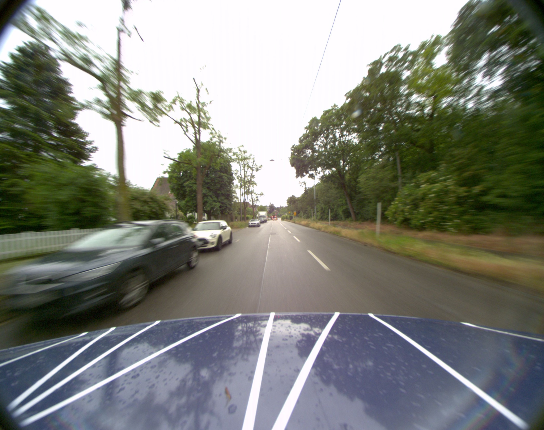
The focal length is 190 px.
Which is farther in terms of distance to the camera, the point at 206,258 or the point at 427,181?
the point at 427,181

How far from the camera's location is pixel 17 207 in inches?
549

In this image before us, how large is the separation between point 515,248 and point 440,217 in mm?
5221

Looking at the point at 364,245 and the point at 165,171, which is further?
the point at 165,171

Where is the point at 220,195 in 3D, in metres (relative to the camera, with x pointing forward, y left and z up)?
(31.92, 8.79, 3.61)

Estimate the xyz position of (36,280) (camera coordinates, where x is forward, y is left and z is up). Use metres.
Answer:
(2.69, 3.33, -0.89)

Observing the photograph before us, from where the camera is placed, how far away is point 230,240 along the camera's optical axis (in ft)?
37.4

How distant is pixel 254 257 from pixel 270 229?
16.3m

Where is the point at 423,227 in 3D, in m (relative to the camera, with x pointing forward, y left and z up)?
(14.76, -11.65, -0.77)

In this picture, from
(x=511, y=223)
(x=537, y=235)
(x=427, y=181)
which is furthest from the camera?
(x=427, y=181)

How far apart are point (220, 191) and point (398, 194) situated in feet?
92.2

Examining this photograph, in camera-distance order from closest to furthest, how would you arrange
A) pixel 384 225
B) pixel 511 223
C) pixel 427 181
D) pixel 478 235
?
pixel 511 223, pixel 478 235, pixel 427 181, pixel 384 225

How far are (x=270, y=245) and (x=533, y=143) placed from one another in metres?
13.6

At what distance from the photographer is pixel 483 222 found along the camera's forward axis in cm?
1093

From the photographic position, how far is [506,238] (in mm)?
9428

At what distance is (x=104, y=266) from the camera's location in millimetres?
3175

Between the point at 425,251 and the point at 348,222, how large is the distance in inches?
759

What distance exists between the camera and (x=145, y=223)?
1367 centimetres

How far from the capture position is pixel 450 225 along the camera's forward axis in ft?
38.4

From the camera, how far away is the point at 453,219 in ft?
38.7

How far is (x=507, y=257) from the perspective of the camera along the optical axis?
6.99 m

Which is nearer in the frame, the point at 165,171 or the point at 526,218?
the point at 526,218

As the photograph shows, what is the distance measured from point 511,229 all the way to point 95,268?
15.6 meters
